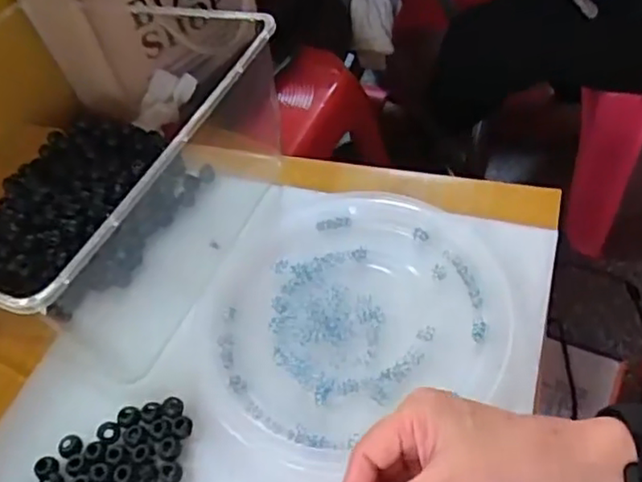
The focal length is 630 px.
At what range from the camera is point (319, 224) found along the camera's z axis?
58.0 centimetres

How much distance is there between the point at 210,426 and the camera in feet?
1.552

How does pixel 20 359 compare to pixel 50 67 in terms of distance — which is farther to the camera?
pixel 50 67

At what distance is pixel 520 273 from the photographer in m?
0.513

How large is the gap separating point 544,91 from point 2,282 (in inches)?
37.94

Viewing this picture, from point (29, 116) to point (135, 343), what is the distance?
38.4 centimetres

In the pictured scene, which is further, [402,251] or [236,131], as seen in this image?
[236,131]

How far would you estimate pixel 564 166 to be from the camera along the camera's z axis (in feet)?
4.007

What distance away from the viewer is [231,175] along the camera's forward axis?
642mm

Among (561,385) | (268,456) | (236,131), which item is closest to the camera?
(268,456)

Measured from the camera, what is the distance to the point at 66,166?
66.5cm

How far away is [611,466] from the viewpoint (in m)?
0.324

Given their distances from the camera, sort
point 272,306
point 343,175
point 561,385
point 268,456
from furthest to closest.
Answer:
point 561,385
point 343,175
point 272,306
point 268,456

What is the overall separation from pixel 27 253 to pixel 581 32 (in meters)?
0.775

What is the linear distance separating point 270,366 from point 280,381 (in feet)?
0.050

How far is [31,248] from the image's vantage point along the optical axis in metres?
0.607

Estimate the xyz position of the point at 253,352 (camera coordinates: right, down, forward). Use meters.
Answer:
(-0.054, 0.089, 0.509)

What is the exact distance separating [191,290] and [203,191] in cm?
11.8

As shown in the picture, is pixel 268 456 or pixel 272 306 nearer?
pixel 268 456

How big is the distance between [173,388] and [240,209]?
185 millimetres

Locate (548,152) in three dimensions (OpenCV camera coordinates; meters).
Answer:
(0.449, -0.175, 1.210)

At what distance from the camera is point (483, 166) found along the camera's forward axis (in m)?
1.251

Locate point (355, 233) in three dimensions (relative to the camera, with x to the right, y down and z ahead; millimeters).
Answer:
(32, -7, 567)
